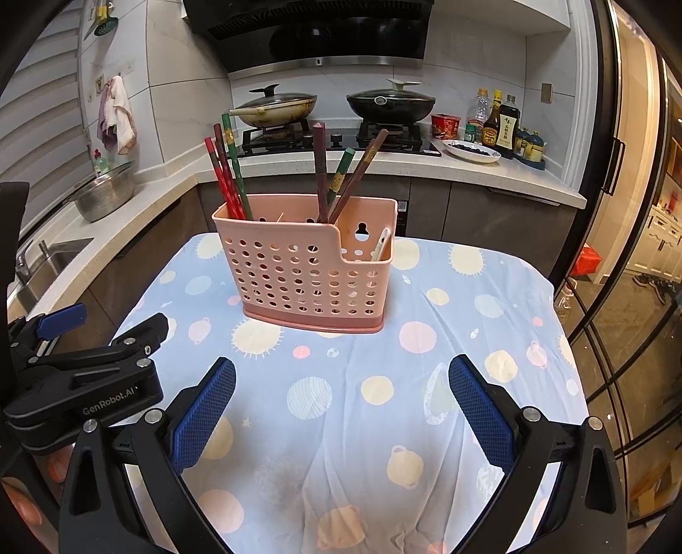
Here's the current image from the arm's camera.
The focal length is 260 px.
Question: Tell me how far into the scene the patterned cloth located at x=469, y=341 sits, measured from the camera. I need it in millimetres.
Answer: Its depth is about 300 mm.

Question: the depth at the pink caddy located at x=305, y=277? I need it in millimetres.
Answer: Approximately 268 mm.

Question: Find the distance between the pale utensil located at x=381, y=245 and the pink caddy located at x=305, y=277. I need it in millimetres.
Answer: Roughly 90 mm.

Question: The surface at x=203, y=366 vs the surface at x=493, y=312: is the first one nearer the camera? Yes or no?
Answer: Yes

Question: Along the viewing direction, how far away is the pale utensil located at x=381, y=245? I need it in millimetres.
Answer: Depth: 287 mm.

